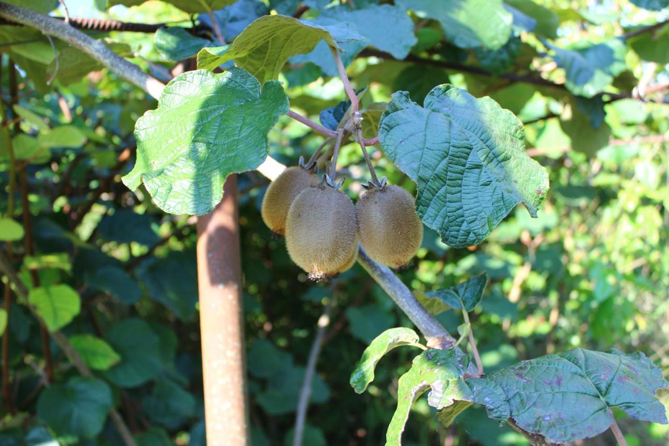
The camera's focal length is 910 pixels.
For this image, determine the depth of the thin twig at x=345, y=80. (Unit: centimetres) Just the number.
61.4
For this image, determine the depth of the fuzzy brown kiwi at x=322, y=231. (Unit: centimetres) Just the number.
61.3
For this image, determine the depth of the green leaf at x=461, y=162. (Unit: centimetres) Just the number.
56.4
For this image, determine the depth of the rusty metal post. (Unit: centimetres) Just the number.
80.3
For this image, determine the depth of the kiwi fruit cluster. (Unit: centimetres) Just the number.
62.0
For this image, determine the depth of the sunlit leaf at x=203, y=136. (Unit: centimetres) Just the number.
56.5
